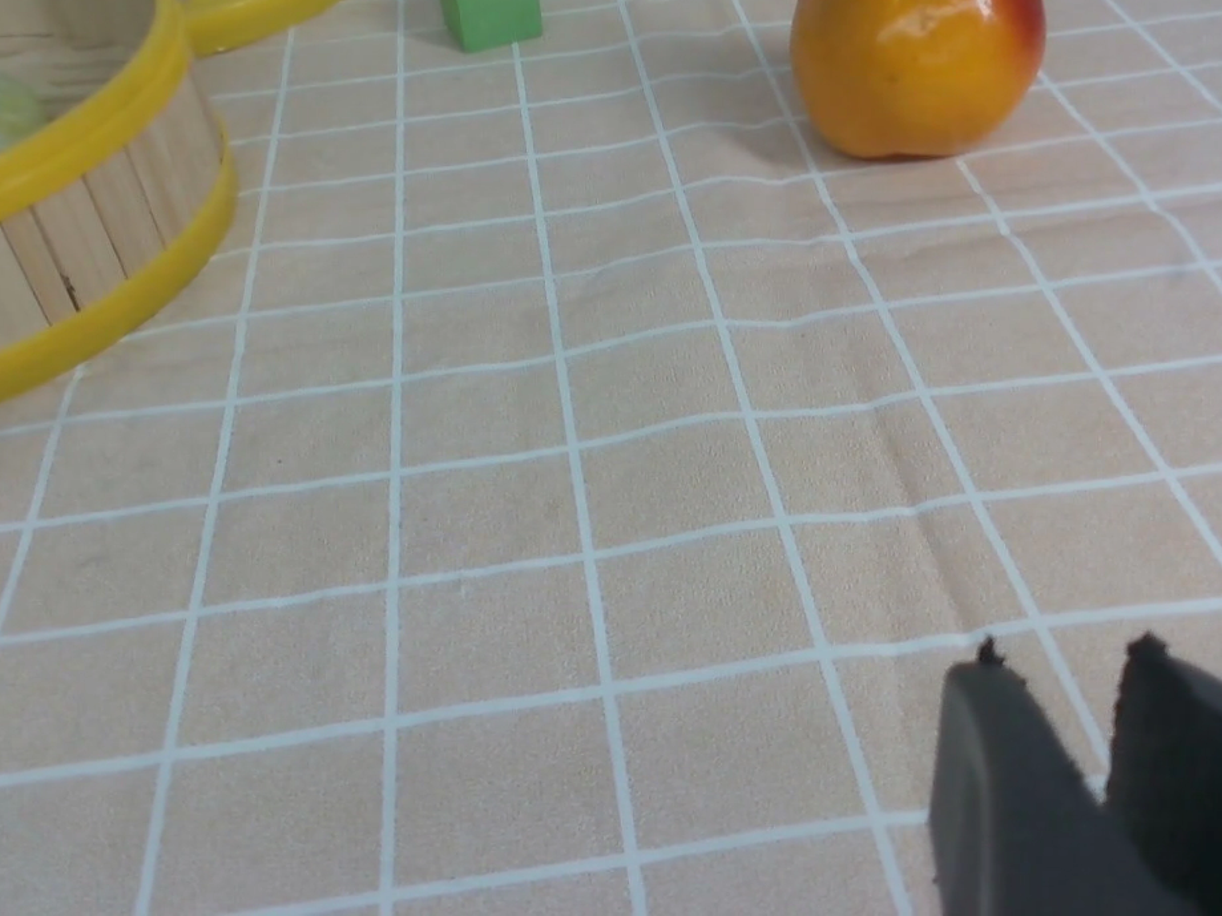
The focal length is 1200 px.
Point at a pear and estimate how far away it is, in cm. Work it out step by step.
Location: (915, 51)
Opposite edges: (791, 59), (1043, 59)
Apparent size = 1043 - 791 = 252 px
Real size ≈ 8.0 cm
Distance from the camera = focal length * real size / apparent size = 1200 * 8.0 / 252 = 38.1 cm
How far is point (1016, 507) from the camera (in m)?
0.294
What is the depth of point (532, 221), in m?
0.410
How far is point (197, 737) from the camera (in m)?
0.268
